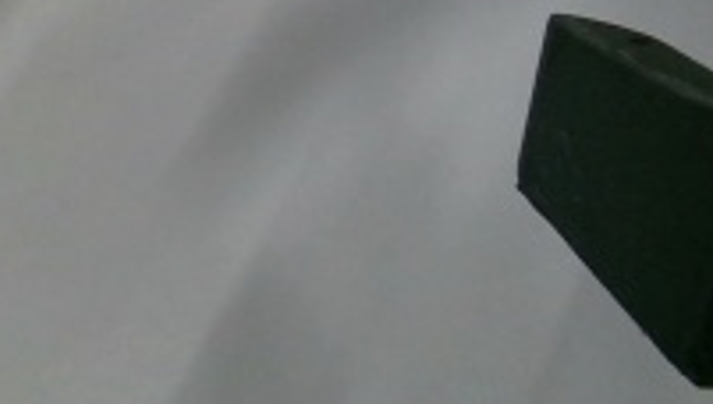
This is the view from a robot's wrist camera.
### Compare the spot at (x=331, y=143) with the spot at (x=576, y=147): which one is closer to the camera?
The spot at (x=576, y=147).

### The spot at (x=72, y=363) nearer to the lens than the spot at (x=658, y=214)? Return a boolean.
False

### Give me the depth of the spot at (x=636, y=373). Use centimeters.
14.6 centimeters.

### Estimate how far from the lens the spot at (x=459, y=19) is. Use centimeters.
17.4 centimeters.

### How far would I have to move to get from the spot at (x=576, y=147) to the spot at (x=658, y=214) in a straight line? Use centimeters.
1.5 centimeters.

